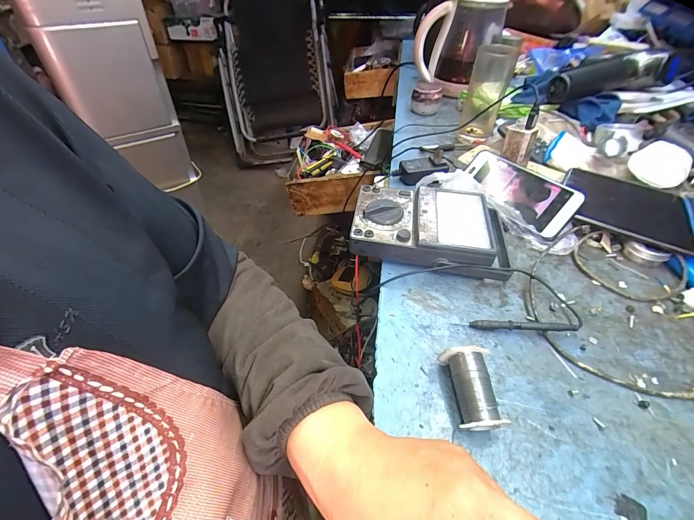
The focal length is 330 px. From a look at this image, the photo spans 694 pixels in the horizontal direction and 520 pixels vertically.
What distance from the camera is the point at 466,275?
395 mm

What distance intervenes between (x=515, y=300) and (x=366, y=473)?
26.2 centimetres

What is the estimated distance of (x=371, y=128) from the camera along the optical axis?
94.1cm

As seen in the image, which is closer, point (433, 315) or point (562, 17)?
point (433, 315)

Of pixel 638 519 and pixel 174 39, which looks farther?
pixel 174 39

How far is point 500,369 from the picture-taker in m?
0.316

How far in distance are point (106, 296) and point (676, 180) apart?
628 millimetres

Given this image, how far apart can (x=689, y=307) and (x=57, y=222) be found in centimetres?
56.3

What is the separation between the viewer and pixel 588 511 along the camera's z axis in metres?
0.243

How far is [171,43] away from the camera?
6.812ft

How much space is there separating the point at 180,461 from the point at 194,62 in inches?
104.06

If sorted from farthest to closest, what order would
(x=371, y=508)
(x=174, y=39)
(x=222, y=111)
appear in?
(x=222, y=111)
(x=174, y=39)
(x=371, y=508)

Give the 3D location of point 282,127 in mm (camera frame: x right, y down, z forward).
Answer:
(-429, -882, 2174)

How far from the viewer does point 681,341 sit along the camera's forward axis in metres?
0.344

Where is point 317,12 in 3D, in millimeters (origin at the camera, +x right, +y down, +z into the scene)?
(-145, -1212, 1601)

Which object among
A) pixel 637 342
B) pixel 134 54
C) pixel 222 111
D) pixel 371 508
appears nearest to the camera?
pixel 371 508

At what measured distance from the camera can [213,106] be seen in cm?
250.0

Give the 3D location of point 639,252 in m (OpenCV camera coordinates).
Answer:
(0.364, -0.009, 0.417)

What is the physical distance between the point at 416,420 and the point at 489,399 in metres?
0.062

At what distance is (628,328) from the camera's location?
35.3 cm

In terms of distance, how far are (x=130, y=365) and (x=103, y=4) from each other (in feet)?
4.049

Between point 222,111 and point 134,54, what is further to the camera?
point 222,111

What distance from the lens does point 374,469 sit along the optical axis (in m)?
0.205
